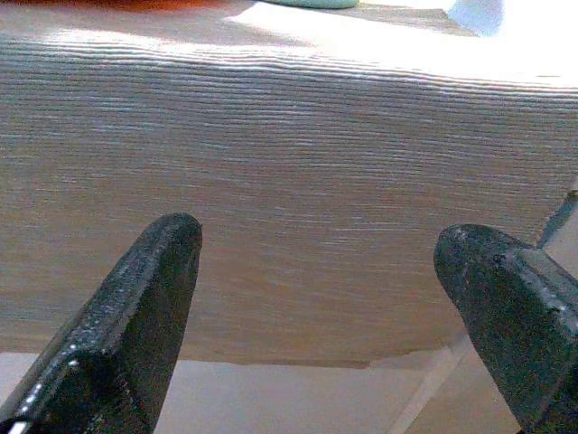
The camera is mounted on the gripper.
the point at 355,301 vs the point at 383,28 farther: The point at 355,301
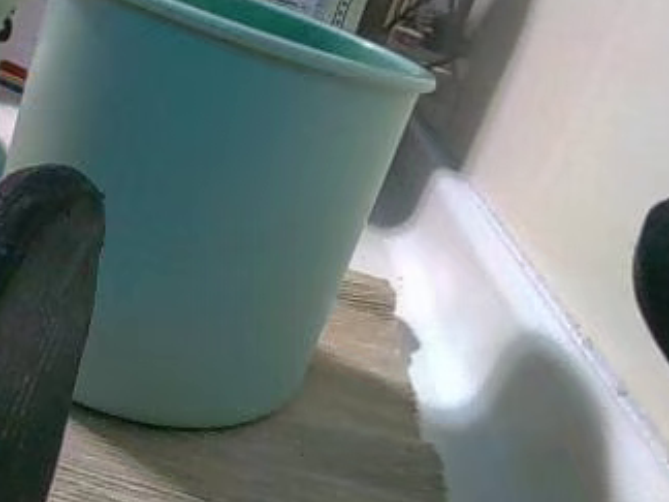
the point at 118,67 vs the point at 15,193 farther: The point at 118,67
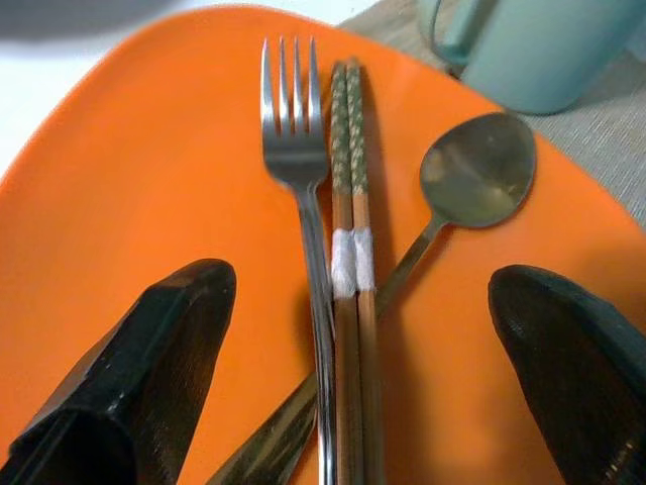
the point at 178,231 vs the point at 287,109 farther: The point at 287,109
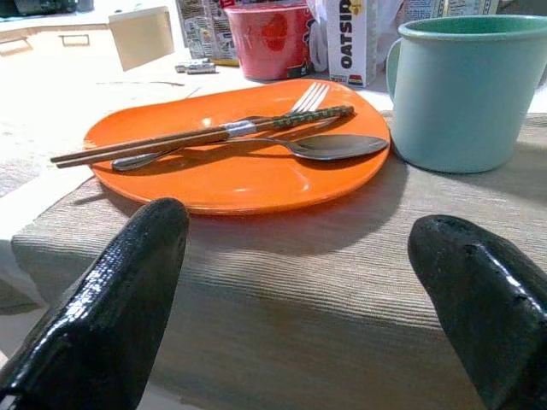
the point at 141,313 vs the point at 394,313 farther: The point at 394,313
